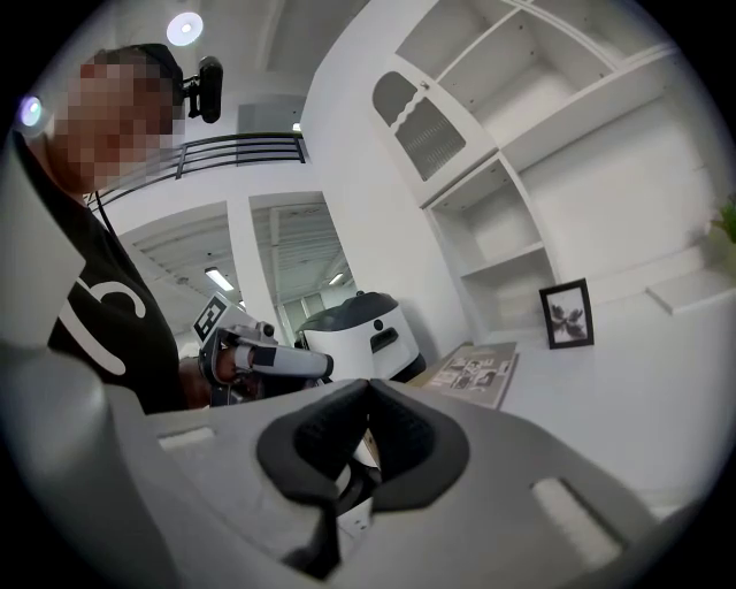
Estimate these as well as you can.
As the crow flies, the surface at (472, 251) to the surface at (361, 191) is 0.99 m.
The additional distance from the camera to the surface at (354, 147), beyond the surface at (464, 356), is 0.69 m.
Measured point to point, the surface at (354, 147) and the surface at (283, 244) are 2.24 m apart.
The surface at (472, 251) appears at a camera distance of 0.61 m.
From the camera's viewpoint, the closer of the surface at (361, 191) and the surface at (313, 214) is the surface at (361, 191).
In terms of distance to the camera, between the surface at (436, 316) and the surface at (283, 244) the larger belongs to the surface at (283, 244).
